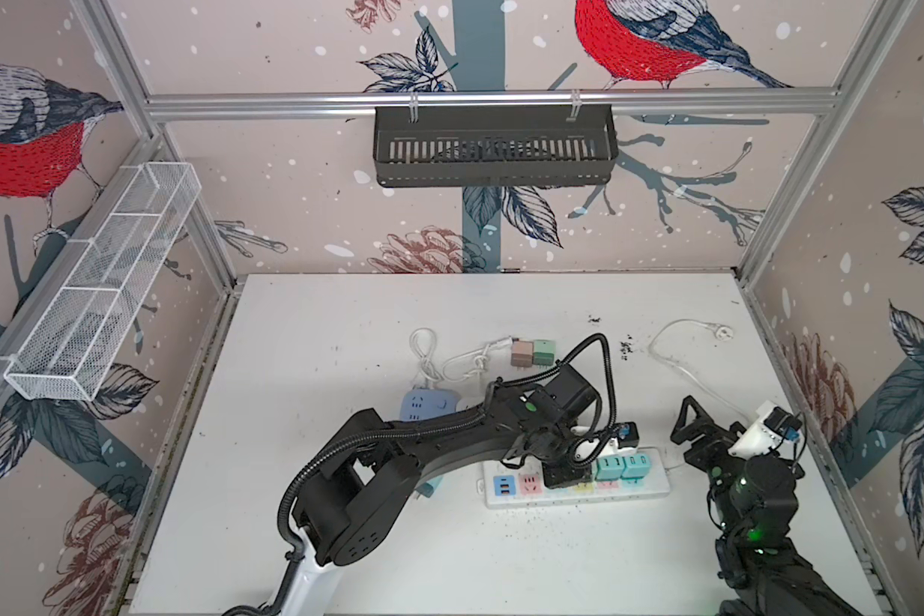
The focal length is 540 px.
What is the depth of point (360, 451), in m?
0.56
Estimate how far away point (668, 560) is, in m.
0.85
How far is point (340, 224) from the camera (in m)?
1.18
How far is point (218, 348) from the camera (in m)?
1.13
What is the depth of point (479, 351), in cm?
107.0
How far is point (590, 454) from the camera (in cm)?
74.5
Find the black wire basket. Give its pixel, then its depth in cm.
(459, 147), 107.6 cm
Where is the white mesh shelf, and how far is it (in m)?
(147, 200), 0.926 m
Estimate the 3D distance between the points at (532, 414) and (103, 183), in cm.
77.0
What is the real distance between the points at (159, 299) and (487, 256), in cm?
67.2
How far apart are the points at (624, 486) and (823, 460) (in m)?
0.41
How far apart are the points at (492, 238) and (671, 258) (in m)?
0.41
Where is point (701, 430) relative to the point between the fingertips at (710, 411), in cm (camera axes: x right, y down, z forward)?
-5.2, 1.2, -8.5
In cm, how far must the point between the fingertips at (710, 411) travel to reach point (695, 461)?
10.8
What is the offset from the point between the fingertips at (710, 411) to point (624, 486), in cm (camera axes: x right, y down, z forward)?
-12.4, 12.8, 3.6
